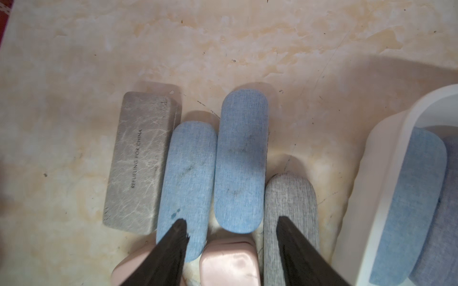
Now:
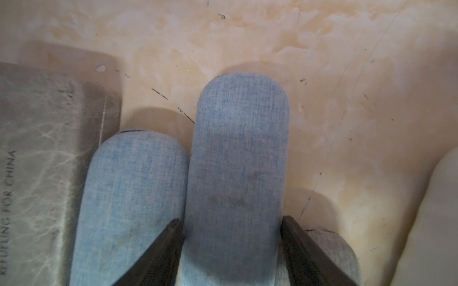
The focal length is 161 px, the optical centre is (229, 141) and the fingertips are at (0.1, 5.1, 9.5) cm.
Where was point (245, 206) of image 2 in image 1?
[246, 152]
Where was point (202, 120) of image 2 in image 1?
[224, 113]
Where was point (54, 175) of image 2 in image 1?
[157, 140]
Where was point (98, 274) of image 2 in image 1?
[176, 187]
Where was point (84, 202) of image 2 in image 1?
[169, 153]
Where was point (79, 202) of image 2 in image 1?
[167, 153]
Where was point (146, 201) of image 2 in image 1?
[197, 152]
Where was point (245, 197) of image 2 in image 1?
[246, 147]
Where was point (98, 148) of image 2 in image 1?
[175, 128]
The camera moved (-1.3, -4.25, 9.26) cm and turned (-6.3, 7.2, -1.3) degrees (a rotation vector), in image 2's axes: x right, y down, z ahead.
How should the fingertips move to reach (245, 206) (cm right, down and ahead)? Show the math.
Same point in image 1: (246, 152)
Lens distortion: small
Corrected for the turn = (246, 152) rotated by (6.3, -7.2, 1.3) degrees = (226, 134)
Shift in y = 134 - 206 = -72 px
Pixels from centre = 134 - 141 = -7 px
Depth = (focal length · move down - pixels from centre · move ahead) / shift = (161 · (-4.25) - (-7) · 9.26) / (-72) = (-684.25 - (-64.82)) / (-72) = -619.43 / (-72) = 8.6 cm
Right of the camera ≈ 0.9 cm
Down from the camera ≈ 3.3 cm
From the fingertips = (right, down, depth) - fingertips = (0.9, 3.3, 8.6) - (0.1, 5.1, 9.5) = (0.8, -1.8, -0.9) cm
If I closed now, would that point be between the fingertips? no
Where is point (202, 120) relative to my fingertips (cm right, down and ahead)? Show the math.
Same point in image 1: (224, 113)
Lens distortion: small
Corrected for the turn = (224, 113) rotated by (6.3, -7.2, 1.3) degrees = (204, 94)
Shift in y = 94 - 120 = -26 px
Pixels from centre = 94 - 141 = -47 px
Depth = (focal length · move down - pixels from centre · move ahead) / shift = (161 · (-4.25) - (-47) · 9.26) / (-26) = (-684.25 - (-435.22)) / (-26) = -249.03 / (-26) = 9.6 cm
Right of the camera ≈ -1.6 cm
Down from the camera ≈ -1.1 cm
From the fingertips = (right, down, depth) - fingertips = (-1.6, -1.1, 9.6) - (0.1, 5.1, 9.5) = (-1.7, -6.2, 0.1) cm
If I closed now, would that point be between the fingertips? no
